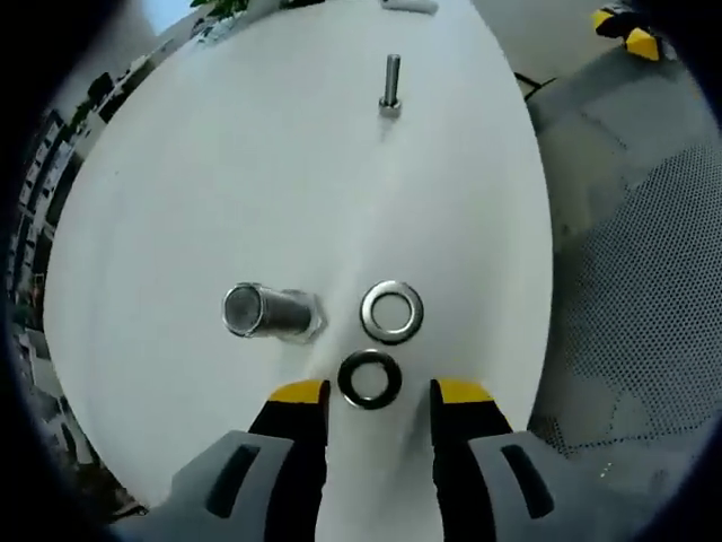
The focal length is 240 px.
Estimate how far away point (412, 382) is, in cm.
13.2
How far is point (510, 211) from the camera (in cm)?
15.8
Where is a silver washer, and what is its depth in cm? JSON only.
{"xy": [399, 335], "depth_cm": 13.6}
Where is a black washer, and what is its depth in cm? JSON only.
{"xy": [367, 356], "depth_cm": 13.4}
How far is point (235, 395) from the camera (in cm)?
12.7
